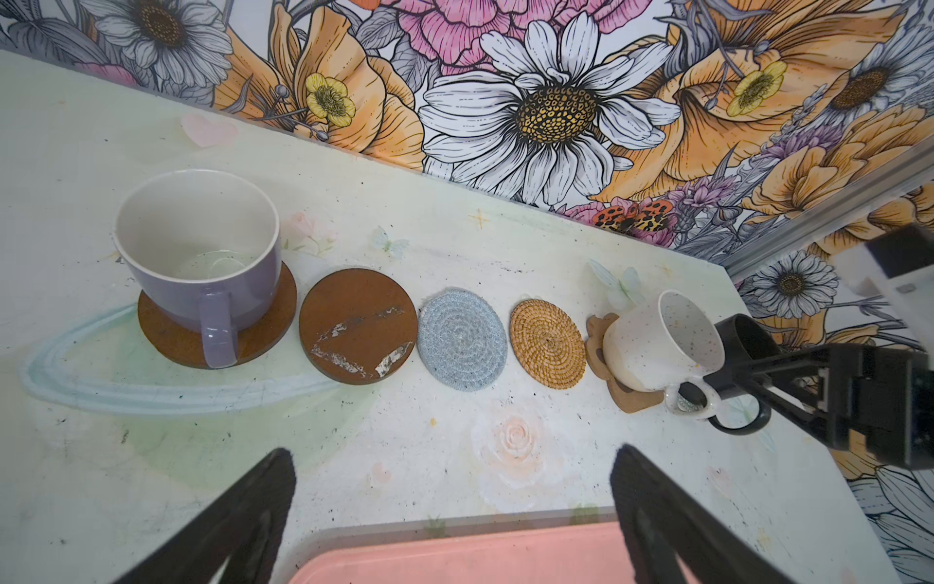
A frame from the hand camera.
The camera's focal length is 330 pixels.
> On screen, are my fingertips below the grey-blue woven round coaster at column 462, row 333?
yes
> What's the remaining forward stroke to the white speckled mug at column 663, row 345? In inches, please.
8.3 in
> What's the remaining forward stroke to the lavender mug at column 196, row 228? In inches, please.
7.3 in
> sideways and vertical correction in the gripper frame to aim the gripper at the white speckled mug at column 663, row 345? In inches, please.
right 8.6 in; down 4.7 in
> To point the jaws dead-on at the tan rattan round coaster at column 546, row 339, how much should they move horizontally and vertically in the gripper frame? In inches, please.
right 4.5 in; down 5.8 in
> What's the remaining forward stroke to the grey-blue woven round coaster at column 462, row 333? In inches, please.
9.1 in
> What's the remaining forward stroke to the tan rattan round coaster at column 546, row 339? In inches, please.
10.3 in
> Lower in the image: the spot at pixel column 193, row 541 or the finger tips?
the spot at pixel column 193, row 541
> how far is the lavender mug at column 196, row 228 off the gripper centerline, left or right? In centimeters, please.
left 19.7 cm
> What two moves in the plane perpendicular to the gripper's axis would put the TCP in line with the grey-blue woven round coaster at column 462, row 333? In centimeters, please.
right 1.1 cm; down 11.7 cm
